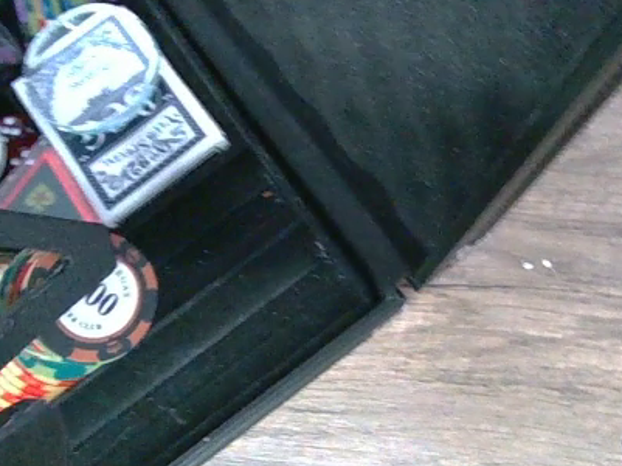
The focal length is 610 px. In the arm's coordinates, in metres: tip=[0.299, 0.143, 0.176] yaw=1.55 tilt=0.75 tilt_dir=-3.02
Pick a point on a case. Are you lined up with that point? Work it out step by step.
Case: pixel (397, 24)
Spot straight below the gripper: (396, 420)
Error right in the image ≈ 0.009 m
Error up in the image ≈ 0.113 m
Image right, in the arm's axes = (cos(yaw), sin(yaw)) = (cos(1.55), sin(1.55)) = (0.021, 1.000)
Image up, in the arm's axes = (-sin(yaw), cos(yaw)) = (-1.000, 0.021)
Move = error right · image right + error up · image up = 0.009 · (0.021, 1.000) + 0.113 · (-1.000, 0.021) = (-0.113, 0.011) m
Target = tip + move = (0.299, 0.143) + (-0.113, 0.011) = (0.186, 0.154) m
Distance to move = √((-0.113)² + 0.011²) = 0.114 m
Lined up (within 0.02 m)? 0.114 ≥ 0.02, so no
